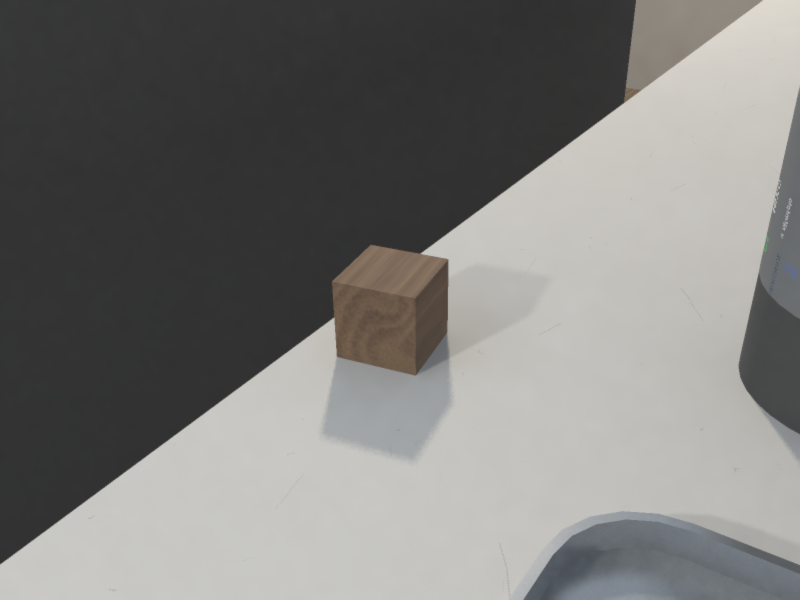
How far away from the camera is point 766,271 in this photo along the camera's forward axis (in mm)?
285

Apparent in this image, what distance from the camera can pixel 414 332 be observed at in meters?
0.30

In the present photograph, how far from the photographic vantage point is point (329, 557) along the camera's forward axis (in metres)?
0.24

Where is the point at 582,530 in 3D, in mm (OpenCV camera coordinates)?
(49, 62, 226)

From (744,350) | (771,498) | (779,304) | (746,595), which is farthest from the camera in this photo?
(744,350)

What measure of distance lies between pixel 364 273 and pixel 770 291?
0.14 m

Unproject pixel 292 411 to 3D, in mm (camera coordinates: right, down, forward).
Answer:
(-38, 39, 296)

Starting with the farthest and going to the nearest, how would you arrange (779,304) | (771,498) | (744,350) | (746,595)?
(744,350) → (779,304) → (771,498) → (746,595)

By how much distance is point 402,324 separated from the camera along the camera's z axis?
30.5 cm

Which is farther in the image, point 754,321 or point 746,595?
point 754,321

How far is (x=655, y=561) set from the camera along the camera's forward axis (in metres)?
0.23

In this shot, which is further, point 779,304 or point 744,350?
point 744,350

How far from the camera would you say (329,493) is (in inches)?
10.22

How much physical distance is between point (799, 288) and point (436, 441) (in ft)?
0.41

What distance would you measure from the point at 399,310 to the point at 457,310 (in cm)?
5.8

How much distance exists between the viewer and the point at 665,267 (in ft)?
1.27

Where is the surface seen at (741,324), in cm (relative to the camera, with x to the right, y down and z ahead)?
(14.0, 1.0, 34.2)

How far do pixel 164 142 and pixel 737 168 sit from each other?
1.178ft

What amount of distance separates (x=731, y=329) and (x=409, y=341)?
0.13 meters

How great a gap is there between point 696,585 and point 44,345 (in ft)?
1.36

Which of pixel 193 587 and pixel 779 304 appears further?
pixel 779 304

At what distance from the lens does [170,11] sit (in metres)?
0.53

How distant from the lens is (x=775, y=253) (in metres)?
0.28
